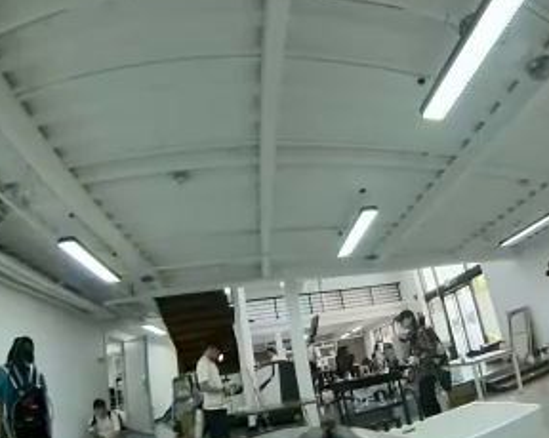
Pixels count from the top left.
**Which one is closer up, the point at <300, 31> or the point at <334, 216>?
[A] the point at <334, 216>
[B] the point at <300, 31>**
[B]

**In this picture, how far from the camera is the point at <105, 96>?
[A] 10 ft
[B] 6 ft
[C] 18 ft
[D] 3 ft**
[B]

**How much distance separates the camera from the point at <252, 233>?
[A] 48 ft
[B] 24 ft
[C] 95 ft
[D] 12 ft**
[D]

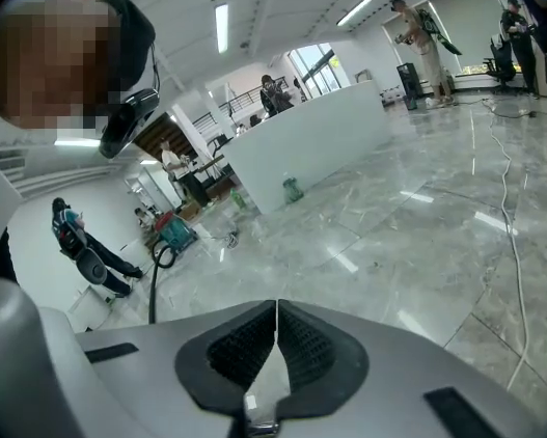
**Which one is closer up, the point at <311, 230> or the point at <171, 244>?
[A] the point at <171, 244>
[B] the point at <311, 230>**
[B]

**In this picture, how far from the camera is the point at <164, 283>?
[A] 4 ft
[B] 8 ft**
[A]

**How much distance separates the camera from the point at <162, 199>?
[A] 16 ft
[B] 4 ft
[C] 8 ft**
[A]

